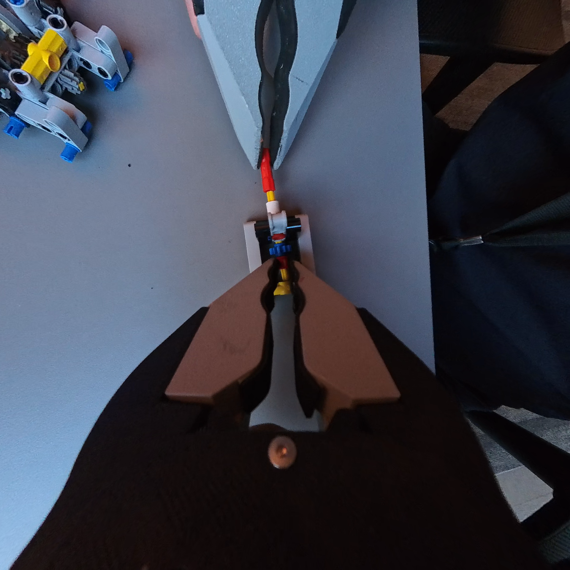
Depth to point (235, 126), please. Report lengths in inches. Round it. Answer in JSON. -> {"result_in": 5}
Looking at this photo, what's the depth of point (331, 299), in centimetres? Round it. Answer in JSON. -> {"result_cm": 10}
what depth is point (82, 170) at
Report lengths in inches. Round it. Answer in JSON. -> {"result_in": 5}
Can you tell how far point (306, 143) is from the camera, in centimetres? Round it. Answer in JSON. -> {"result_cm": 16}
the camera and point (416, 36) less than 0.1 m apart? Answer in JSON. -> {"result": false}
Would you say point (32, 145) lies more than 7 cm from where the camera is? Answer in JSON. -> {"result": true}
